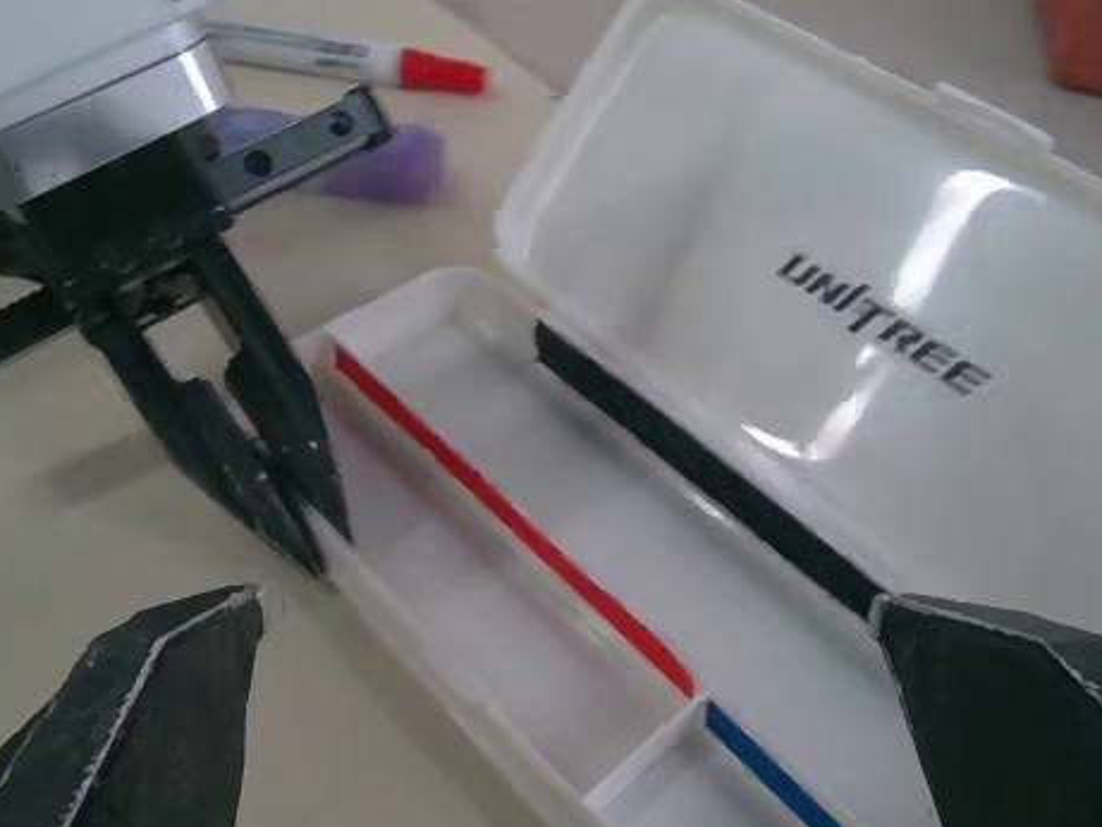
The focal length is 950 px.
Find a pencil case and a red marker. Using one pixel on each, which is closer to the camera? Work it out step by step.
Pencil case: at (703, 541), depth ~ 22.8 cm
Red marker: at (333, 48), depth ~ 34.9 cm
Compare the depths: 22.8 < 34.9
Closer: pencil case
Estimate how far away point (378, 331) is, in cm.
26.3
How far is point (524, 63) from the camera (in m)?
0.367
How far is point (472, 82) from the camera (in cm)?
34.7
